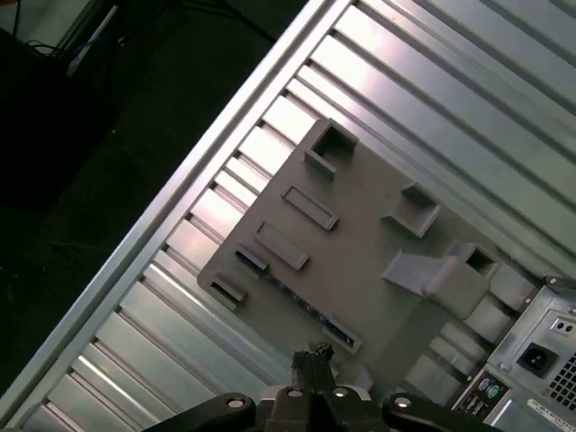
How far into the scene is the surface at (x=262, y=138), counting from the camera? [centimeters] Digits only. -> 36.0
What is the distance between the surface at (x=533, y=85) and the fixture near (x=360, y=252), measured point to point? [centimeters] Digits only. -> 24.1
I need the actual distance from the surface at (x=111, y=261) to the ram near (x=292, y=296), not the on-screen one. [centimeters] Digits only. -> 18.7
